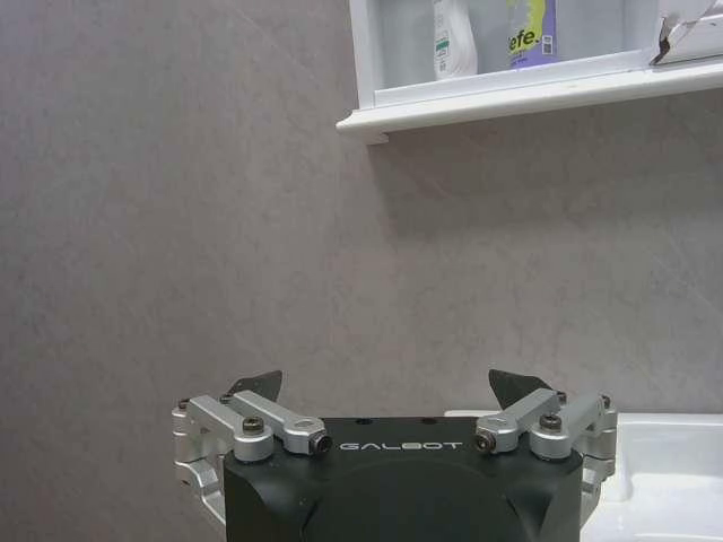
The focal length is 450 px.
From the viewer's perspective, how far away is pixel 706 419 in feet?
1.739

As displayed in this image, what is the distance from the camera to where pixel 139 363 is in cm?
73.6

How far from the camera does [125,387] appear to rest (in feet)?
2.472

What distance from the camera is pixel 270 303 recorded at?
659 millimetres

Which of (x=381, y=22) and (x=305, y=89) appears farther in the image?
(x=305, y=89)

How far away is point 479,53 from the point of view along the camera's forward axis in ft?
1.723

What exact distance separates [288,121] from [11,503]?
926 mm

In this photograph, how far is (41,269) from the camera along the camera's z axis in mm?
748

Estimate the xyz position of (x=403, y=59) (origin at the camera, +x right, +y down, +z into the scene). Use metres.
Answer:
(0.050, -0.269, 0.547)

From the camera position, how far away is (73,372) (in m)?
0.773

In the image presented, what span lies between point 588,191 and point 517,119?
12.1cm

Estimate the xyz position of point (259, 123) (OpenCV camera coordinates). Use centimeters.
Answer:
(-14.4, -21.2, 61.2)

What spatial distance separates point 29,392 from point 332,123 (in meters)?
0.738

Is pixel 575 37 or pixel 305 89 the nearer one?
pixel 575 37

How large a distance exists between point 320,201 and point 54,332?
1.780 ft

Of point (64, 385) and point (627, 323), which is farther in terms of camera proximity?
point (64, 385)

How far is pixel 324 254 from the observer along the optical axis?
2.046 feet

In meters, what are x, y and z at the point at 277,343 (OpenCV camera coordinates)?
(-0.130, 0.101, 0.668)

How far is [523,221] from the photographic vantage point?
1.811ft

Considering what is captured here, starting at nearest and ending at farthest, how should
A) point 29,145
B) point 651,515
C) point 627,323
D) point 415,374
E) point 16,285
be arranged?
point 651,515
point 627,323
point 415,374
point 29,145
point 16,285

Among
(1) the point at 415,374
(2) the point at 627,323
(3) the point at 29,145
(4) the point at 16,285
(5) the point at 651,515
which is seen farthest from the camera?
(4) the point at 16,285

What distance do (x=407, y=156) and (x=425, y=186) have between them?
46mm

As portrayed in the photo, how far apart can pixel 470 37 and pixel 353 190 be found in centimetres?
22.8
